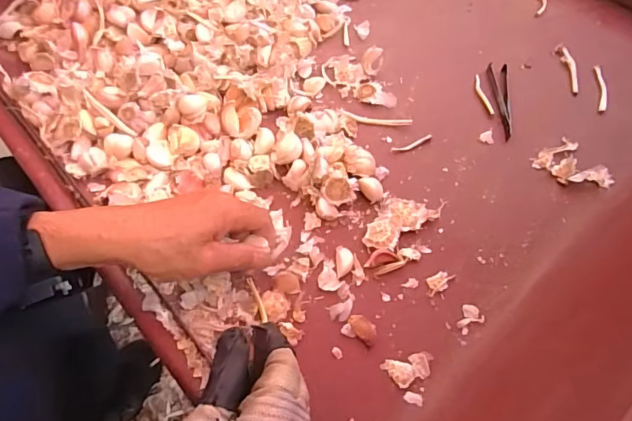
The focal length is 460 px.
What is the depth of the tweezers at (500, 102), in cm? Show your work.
Edges: (502, 64), (508, 140)
Real size across the view: about 8.8 cm
Apparent size = sqrt((508 - 502)^2 + (140 - 64)^2) = 76 px
Distance = focal length * real size / apparent size = 460 * 8.8 / 76 = 53.3 cm
